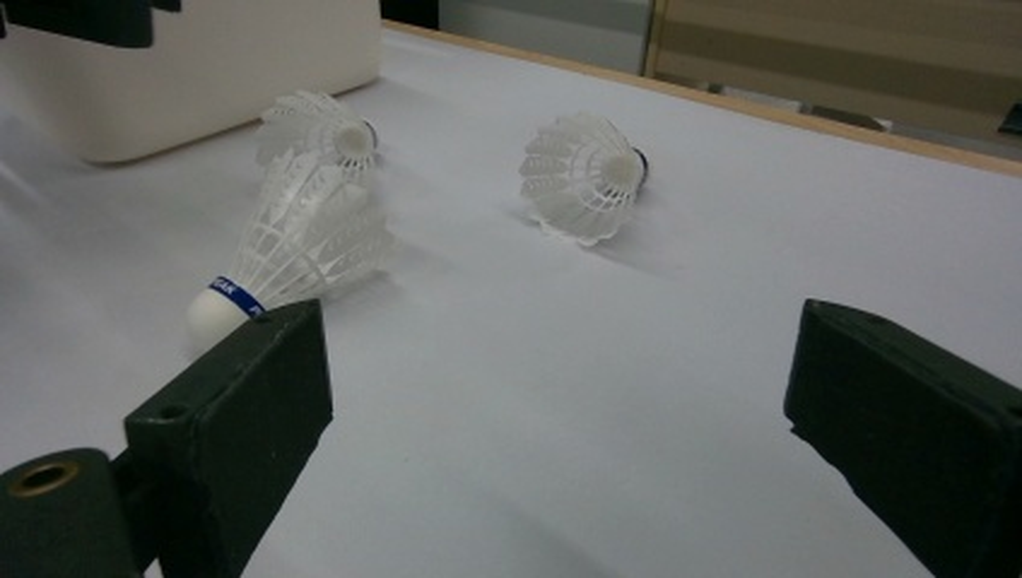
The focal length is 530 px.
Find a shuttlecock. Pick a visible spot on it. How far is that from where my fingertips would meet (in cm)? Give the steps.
Where the fingertips would meet: at (551, 319), depth ~ 11.2 cm
Shuttlecock: at (584, 169), depth ~ 25.8 cm
Forward = object depth - fingertip depth = 25.8 - 11.2 = 14.6 cm
Right of the fingertips ~ 2.8 cm
Down from the fingertips ~ -6.5 cm
Total distance = sqrt(forward**2 + right**2 + down**2) = sqrt(14.6**2 + 2.8**2 + (-6.5)**2) = 16.2 cm
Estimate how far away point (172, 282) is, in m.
0.23
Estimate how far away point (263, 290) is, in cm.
19.6
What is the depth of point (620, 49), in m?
1.46
